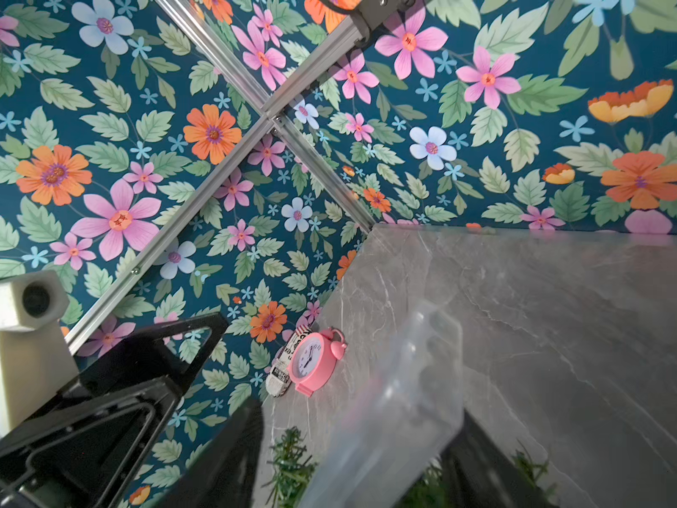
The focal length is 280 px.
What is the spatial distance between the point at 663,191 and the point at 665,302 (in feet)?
0.396

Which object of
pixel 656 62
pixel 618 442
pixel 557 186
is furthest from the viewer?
pixel 557 186

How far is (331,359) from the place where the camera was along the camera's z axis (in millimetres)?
607

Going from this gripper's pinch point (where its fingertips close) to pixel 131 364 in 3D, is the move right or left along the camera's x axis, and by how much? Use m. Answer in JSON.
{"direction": "left", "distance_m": 0.168}

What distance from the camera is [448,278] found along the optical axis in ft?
1.765

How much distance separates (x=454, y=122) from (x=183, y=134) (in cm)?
54.7

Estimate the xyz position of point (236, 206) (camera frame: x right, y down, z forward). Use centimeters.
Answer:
(-24.8, -10.8, 69.2)

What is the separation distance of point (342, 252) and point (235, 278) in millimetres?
321

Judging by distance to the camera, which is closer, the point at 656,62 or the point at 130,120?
the point at 656,62

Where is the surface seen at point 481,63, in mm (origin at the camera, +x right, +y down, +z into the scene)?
(172, -214, 335)

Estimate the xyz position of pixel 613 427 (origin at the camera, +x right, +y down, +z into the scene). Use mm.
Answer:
(278, 164, 287)

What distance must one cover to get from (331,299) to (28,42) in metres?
0.728

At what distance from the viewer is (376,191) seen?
2.332 feet

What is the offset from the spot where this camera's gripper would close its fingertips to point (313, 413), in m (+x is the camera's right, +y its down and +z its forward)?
(-0.051, 0.246, 0.472)

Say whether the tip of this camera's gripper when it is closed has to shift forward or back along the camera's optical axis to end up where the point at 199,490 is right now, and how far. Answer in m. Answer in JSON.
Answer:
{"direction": "back", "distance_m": 0.029}

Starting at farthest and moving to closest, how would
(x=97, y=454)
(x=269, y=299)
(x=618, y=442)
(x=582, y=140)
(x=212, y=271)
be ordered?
(x=269, y=299)
(x=212, y=271)
(x=582, y=140)
(x=618, y=442)
(x=97, y=454)

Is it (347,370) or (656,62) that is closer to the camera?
(656,62)

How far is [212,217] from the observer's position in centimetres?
66.6

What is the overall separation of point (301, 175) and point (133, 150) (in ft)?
1.219

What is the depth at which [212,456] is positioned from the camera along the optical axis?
2.89 inches

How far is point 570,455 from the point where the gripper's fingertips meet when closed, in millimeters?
345

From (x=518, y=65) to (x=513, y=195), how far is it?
0.669 feet

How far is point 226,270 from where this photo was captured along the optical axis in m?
0.697

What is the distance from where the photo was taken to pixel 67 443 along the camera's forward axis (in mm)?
141

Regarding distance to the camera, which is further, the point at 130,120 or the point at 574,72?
the point at 130,120

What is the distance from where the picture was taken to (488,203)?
510mm

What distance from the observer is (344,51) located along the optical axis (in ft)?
1.286
